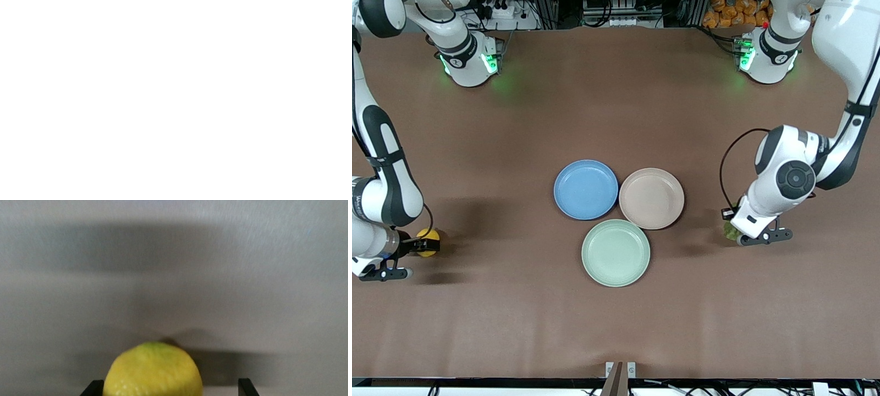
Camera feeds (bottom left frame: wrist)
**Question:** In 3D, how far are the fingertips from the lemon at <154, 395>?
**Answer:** 0.048 m.

